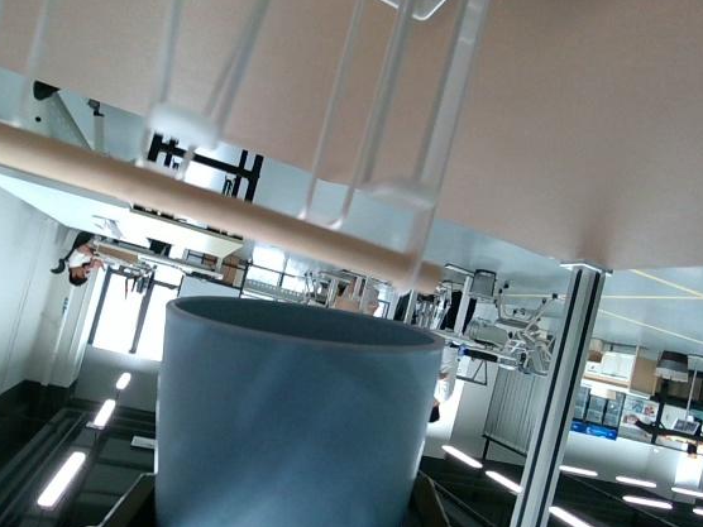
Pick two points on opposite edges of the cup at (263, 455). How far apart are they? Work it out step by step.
Actual size ≈ 7.2 cm
Opposite edges: (156, 446), (417, 468)
Size in pixels = √((417 - 156)² + (468 - 446)²) = 262 px
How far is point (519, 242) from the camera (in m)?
0.739
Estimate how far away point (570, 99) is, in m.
0.343
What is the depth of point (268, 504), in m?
0.116
